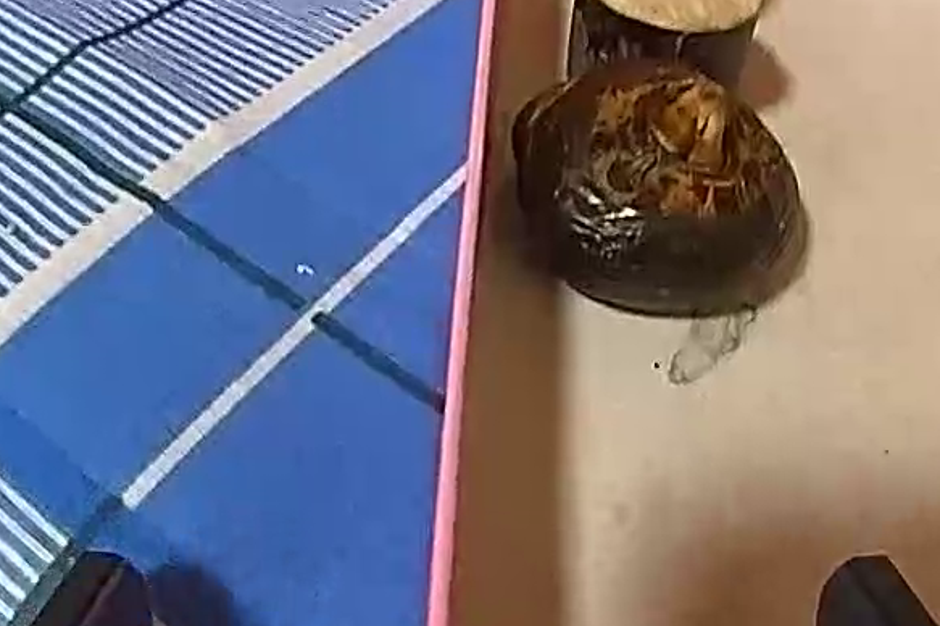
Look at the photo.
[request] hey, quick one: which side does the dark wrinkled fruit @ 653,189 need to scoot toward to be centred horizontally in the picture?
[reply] left
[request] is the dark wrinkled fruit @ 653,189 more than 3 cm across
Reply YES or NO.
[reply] YES
